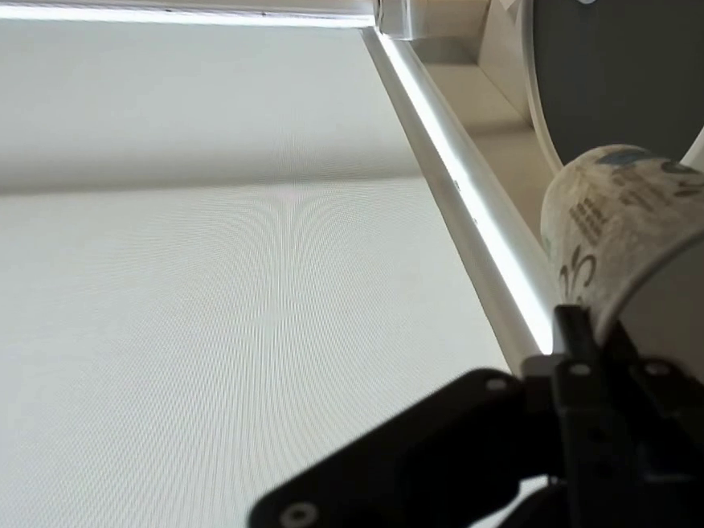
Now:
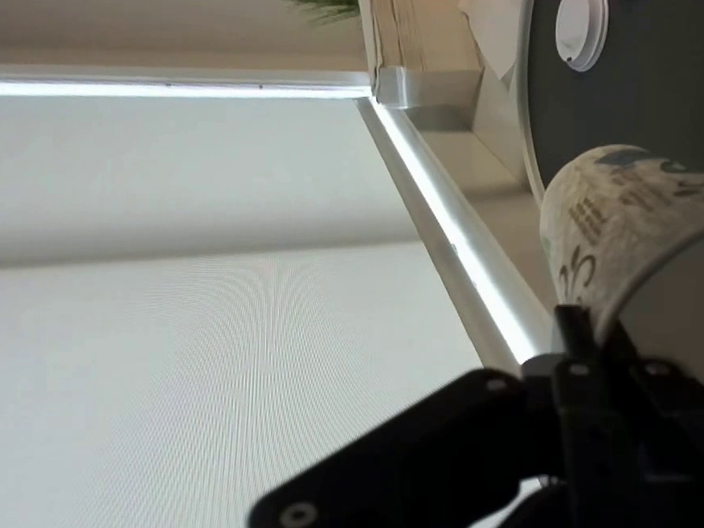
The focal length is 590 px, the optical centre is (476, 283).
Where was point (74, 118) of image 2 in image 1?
[74, 45]
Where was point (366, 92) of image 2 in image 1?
[371, 21]
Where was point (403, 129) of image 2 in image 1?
[408, 62]
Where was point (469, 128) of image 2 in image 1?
[475, 61]
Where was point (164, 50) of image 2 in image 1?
out of view
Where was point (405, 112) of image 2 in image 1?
[410, 44]
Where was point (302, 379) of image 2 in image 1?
[305, 311]
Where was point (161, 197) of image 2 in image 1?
[164, 128]
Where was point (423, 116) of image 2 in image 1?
[428, 48]
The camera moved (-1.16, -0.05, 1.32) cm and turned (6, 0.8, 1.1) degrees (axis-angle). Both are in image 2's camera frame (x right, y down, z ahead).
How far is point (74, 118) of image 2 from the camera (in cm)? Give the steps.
Same point in image 1: (74, 45)
Lens distortion: small
Corrected for the turn = (74, 45) rotated by (-6, -0.8, -1.1) degrees = (72, 120)
Parallax in x = 72 - 74 = -2 px, too small to triangulate
Estimated depth ≈ 120.9 cm
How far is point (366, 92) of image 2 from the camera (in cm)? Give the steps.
Same point in image 1: (371, 21)
Lens distortion: small
Corrected for the turn = (371, 21) rotated by (-6, -0.8, -1.1) degrees = (363, 93)
Parallax in x = 363 - 366 = -3 px, too small to triangulate
Estimated depth ≈ 159.6 cm
